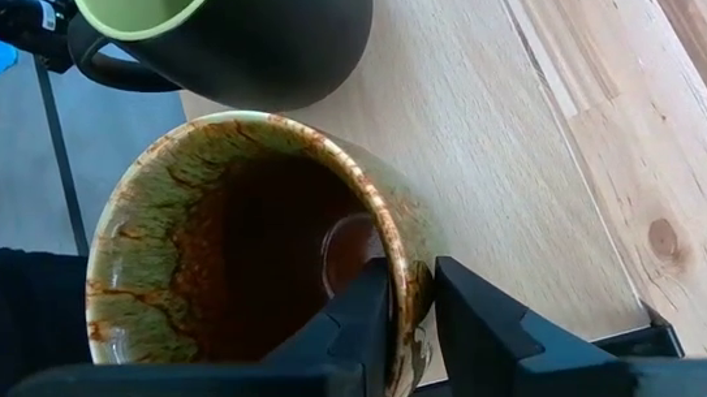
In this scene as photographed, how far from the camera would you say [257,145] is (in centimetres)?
11.9

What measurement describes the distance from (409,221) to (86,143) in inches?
85.59

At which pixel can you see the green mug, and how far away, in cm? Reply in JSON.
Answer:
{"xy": [251, 20], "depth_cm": 14.4}

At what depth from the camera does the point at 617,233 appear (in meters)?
0.29

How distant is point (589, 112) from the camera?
30.1cm

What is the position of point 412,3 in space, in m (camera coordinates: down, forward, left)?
(-0.096, 0.207, -0.029)

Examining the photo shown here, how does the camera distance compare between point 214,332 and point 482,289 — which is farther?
point 214,332

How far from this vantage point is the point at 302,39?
16.6 centimetres

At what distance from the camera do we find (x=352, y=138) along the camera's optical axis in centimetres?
21.7

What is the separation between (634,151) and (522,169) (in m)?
0.16

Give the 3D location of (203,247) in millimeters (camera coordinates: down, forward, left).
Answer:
(16, 143, 50)

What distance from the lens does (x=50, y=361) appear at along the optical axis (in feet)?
1.74

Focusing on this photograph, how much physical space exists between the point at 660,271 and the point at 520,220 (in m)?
0.17

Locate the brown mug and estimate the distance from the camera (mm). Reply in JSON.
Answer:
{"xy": [240, 267], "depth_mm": 155}

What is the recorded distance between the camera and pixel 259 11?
0.14 m

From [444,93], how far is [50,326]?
0.62m

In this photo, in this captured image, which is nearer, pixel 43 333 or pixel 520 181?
pixel 520 181

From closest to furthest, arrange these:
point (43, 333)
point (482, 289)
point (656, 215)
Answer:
point (482, 289) < point (656, 215) < point (43, 333)

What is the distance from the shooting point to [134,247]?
0.12m
